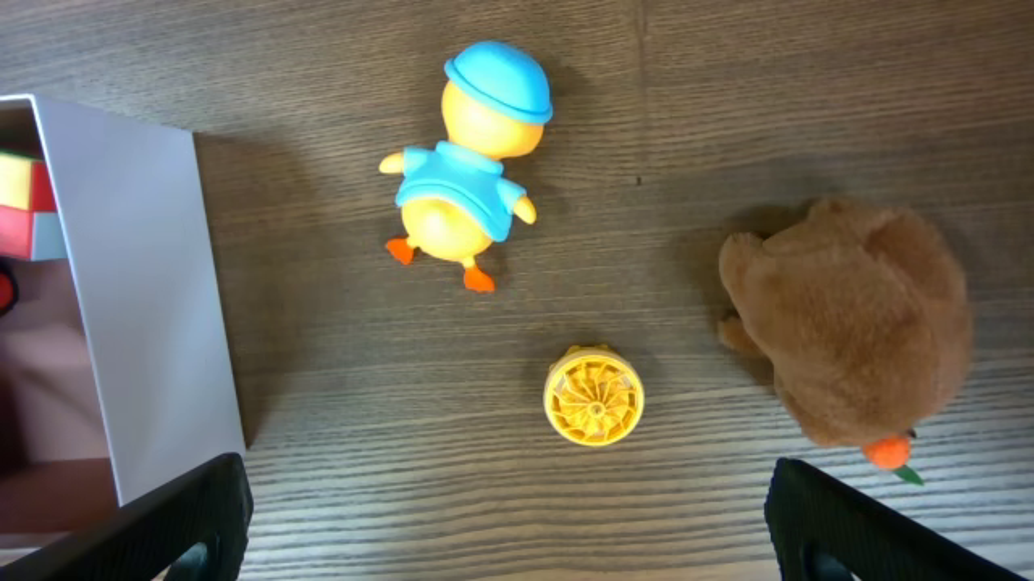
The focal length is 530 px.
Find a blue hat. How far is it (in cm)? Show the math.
Pixel: (493, 71)
Edge pixels: (457, 55), (550, 101)
Size in the image = sqrt((550 - 457)**2 + (101 - 55)**2) = 104 px
True size ~ 4.6 cm
Depth = focal length * true size / size in the image = 530 * 4.6 / 104 = 23.4 cm
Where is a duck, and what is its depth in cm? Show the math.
Pixel: (461, 202)
Edge pixels: (422, 251), (536, 61)
Size in the image = sqrt((536 - 422)**2 + (251 - 61)**2) = 222 px
True size ~ 10.2 cm
Depth = focal length * true size / size in the image = 530 * 10.2 / 222 = 24.4 cm
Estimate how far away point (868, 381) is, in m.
0.205
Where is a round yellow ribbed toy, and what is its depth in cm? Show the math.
Pixel: (593, 386)
Edge pixels: (594, 347), (594, 446)
Size in the image = 446 - 347 = 99 px
True size ~ 5.2 cm
Depth = focal length * true size / size in the image = 530 * 5.2 / 99 = 27.8 cm
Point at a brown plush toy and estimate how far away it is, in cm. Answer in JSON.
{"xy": [845, 288], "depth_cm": 20.1}
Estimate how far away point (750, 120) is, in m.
0.270
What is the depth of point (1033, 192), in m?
0.266
